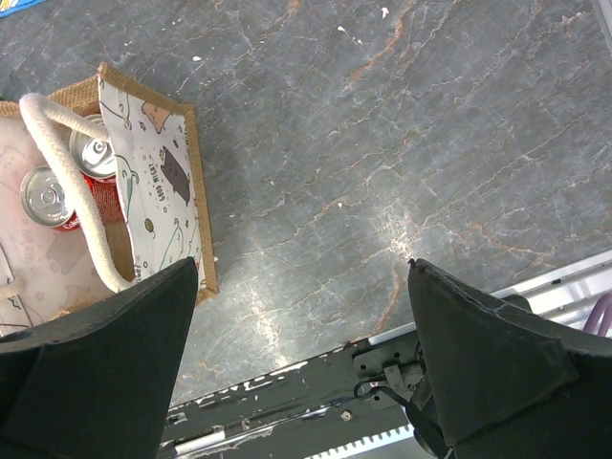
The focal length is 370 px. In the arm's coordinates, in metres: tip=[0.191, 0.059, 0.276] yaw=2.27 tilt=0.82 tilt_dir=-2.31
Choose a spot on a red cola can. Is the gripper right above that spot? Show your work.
Red cola can: pixel (45, 203)
Going straight down, the gripper lands at: (336, 226)
Error right in the picture ≈ -0.249 m
Error up in the picture ≈ 0.026 m
Picture right, in the arm's axes = (cos(yaw), sin(yaw)) = (cos(2.27), sin(2.27)) = (-0.644, 0.765)
Picture up, in the arm's axes = (-sin(yaw), cos(yaw)) = (-0.765, -0.644)
Move = error right * picture right + error up * picture up = -0.249 * (-0.644, 0.765) + 0.026 * (-0.765, -0.644) = (0.140, -0.207) m
Target = tip + move = (0.191, 0.059) + (0.140, -0.207) = (0.331, -0.148) m
Distance to move = sqrt(0.140^2 + (-0.207)^2) = 0.250 m
Lined up (within 0.02 m)? 0.250 >= 0.02, so no
